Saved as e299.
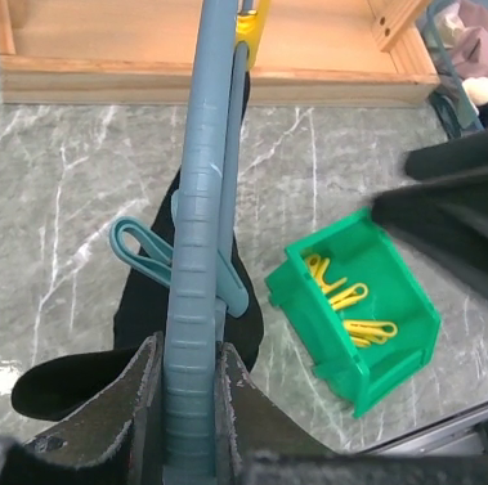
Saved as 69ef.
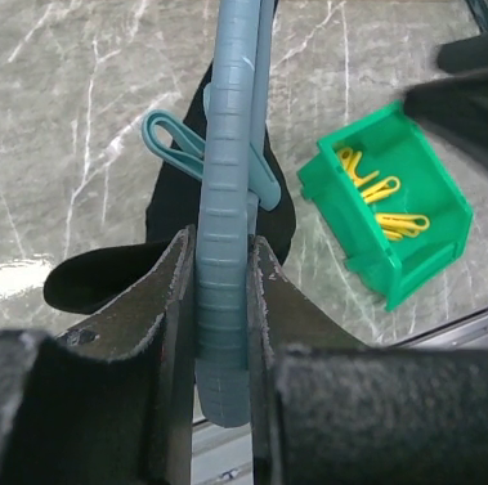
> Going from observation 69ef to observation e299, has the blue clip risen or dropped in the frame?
Dropped.
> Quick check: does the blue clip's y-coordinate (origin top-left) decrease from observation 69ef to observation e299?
No.
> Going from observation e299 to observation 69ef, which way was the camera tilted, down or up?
Down.
